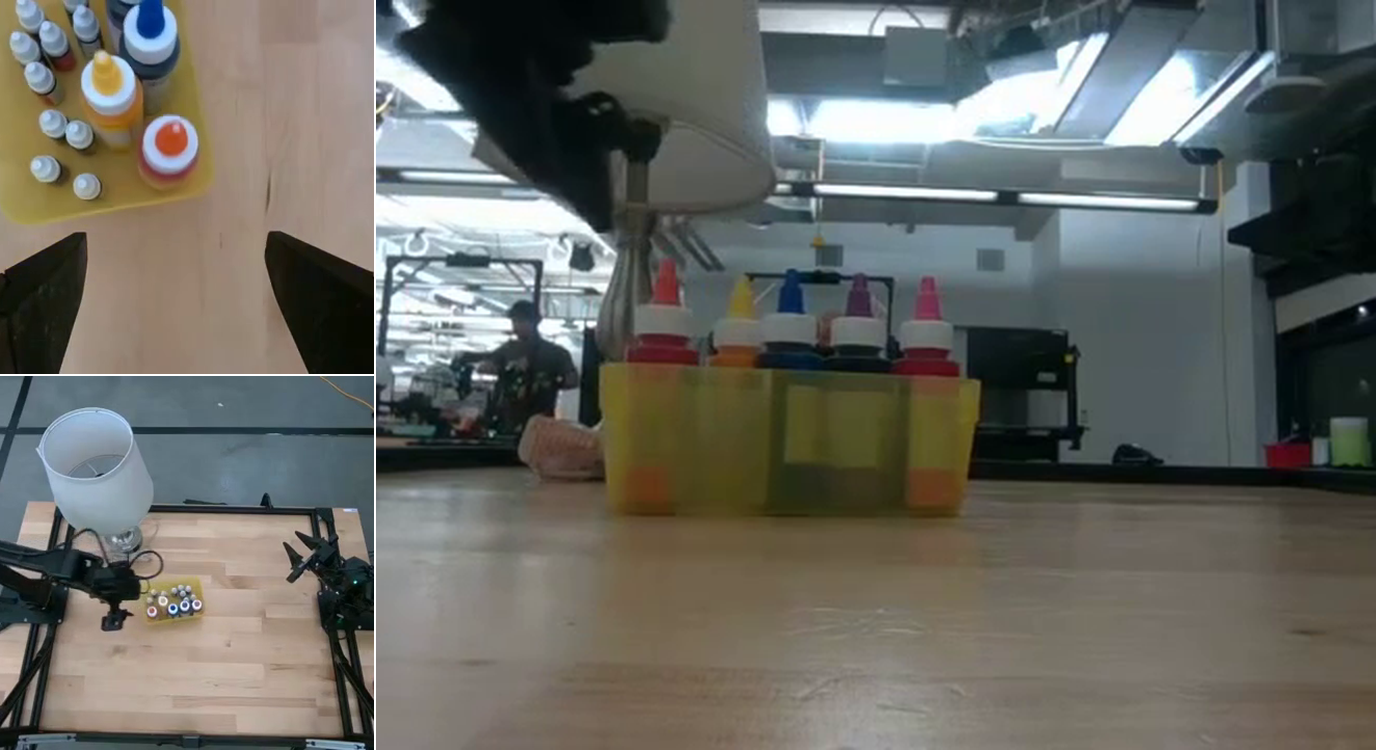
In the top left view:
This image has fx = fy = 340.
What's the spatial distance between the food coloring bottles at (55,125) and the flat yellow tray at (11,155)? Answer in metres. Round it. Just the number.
0.06

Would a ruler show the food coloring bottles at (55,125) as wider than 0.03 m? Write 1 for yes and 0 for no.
0

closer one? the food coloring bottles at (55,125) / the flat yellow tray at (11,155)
food coloring bottles

